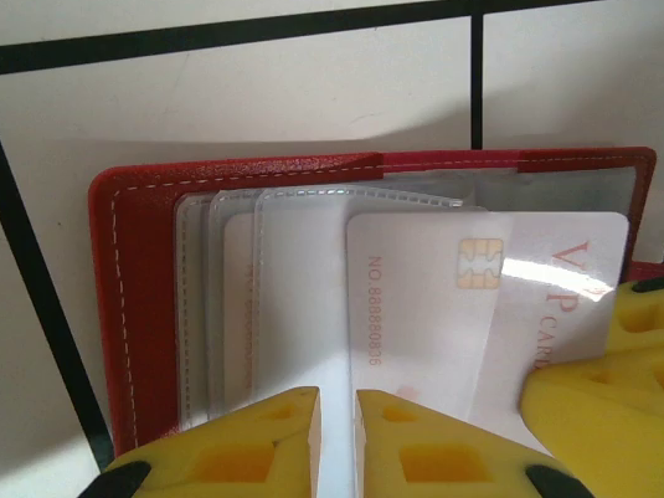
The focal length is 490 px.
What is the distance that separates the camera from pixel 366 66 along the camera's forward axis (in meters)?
0.100

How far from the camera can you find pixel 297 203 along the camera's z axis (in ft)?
0.306

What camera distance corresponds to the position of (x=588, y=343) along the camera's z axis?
10.6 cm

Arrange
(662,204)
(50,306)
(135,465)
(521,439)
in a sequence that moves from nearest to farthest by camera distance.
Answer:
1. (135,465)
2. (50,306)
3. (521,439)
4. (662,204)

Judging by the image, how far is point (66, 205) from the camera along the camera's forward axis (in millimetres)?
81

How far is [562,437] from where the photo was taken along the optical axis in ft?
0.341

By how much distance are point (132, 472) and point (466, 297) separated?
0.068 meters

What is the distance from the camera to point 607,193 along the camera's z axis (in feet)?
0.466

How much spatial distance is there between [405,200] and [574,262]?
37 millimetres

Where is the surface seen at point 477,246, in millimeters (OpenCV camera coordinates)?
(29, -1, 97)

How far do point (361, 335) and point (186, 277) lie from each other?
0.037 meters

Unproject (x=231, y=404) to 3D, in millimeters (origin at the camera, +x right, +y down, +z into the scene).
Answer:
(-21, 32, 103)

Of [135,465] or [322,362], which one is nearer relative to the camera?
[135,465]

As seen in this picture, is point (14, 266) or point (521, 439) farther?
point (521, 439)

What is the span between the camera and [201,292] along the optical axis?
95mm

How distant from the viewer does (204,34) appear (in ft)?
0.272

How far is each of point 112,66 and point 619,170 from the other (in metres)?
0.134
